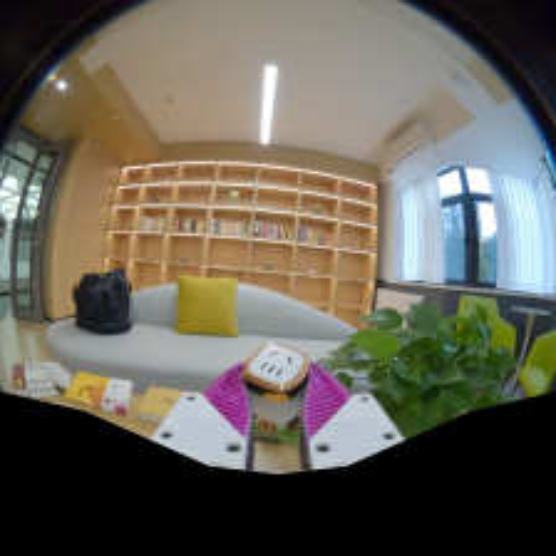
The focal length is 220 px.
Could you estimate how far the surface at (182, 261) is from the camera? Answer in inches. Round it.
I'd say 103in.
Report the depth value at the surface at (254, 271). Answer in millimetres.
Approximately 2768mm.
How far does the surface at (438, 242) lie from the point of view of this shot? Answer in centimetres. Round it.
Looks like 211cm.
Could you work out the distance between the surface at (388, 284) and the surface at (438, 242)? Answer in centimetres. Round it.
About 93cm.
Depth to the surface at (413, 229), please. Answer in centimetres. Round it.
It's about 259cm away.
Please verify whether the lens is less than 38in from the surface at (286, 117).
No
